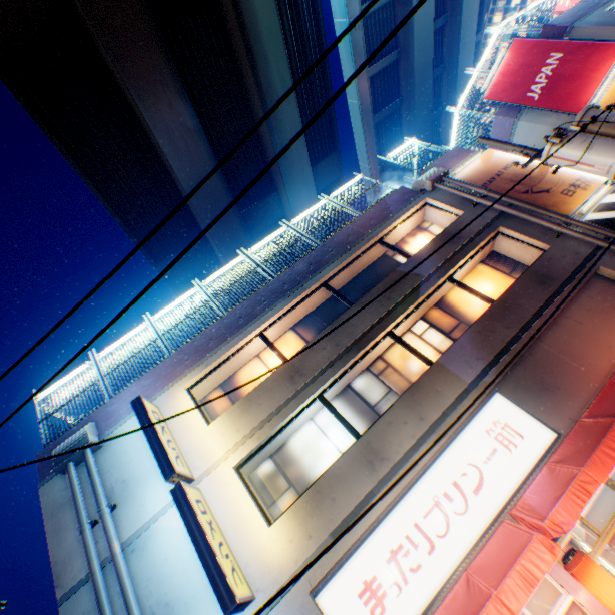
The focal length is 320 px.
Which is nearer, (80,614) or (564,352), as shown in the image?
(80,614)

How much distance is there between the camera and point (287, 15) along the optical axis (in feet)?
63.4

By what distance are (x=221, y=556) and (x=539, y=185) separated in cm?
1464

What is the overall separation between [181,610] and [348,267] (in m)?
10.1

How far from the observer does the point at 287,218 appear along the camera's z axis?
27.1m

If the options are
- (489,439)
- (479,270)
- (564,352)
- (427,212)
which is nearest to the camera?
(489,439)

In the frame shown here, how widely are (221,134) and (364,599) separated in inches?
907

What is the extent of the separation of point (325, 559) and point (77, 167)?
66.7ft

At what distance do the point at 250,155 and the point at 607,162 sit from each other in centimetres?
2016

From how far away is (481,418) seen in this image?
25.3ft

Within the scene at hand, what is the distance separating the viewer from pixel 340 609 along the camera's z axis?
20.3 feet

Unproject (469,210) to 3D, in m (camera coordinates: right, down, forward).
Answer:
(5.97, -3.57, 11.79)

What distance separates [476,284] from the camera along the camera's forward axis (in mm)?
10985

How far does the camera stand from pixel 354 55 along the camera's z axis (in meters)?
23.1

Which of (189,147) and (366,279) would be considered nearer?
(366,279)

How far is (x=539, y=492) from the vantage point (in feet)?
20.3

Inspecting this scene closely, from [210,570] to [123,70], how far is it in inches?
759

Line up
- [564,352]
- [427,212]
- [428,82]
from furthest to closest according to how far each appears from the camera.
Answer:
1. [428,82]
2. [427,212]
3. [564,352]

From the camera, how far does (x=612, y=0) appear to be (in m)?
14.3

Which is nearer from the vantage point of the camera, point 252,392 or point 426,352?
point 252,392

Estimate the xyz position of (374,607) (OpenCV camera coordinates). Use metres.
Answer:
(1.26, 5.67, 6.10)

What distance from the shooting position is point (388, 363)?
9.91 metres

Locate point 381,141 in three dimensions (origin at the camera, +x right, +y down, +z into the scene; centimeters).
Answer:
(656, -1476, 2839)
